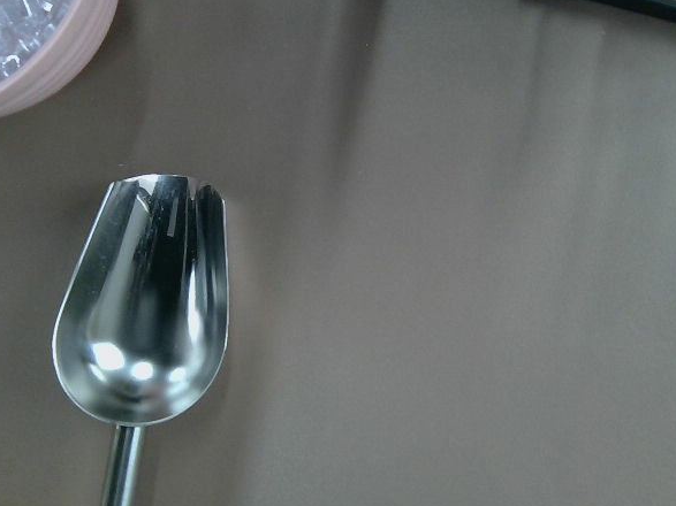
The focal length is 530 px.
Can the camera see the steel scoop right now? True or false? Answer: True.
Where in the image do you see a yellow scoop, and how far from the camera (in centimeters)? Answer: I'd need a view that shows the yellow scoop, and this one doesn't.
